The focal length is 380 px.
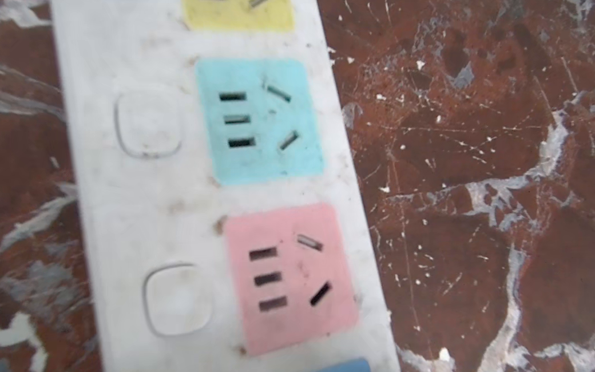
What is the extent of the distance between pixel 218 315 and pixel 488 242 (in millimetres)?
135

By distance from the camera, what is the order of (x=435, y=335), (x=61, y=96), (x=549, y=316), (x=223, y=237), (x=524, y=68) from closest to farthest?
(x=223, y=237) → (x=61, y=96) → (x=435, y=335) → (x=549, y=316) → (x=524, y=68)

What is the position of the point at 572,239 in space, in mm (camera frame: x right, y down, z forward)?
(136, 27, 202)

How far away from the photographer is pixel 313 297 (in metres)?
0.104

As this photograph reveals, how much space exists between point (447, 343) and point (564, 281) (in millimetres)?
78

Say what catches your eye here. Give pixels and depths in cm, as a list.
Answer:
- power strip [170, 225]: 9.3 cm
- table [551, 191]: 20.5 cm

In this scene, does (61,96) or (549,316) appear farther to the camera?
(549,316)

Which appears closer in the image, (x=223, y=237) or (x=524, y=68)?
(x=223, y=237)

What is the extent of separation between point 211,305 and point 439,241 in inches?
4.37

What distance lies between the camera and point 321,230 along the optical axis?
0.362 feet

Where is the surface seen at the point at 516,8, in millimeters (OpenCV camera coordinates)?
(116, -86, 230)

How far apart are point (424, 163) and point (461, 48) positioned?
0.065m

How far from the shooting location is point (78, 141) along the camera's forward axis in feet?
0.295

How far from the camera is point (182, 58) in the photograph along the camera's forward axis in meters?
0.107

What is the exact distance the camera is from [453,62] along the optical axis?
19.9 centimetres

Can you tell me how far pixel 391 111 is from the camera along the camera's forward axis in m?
0.175

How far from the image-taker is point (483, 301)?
16.8cm

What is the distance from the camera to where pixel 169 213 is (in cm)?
9.4
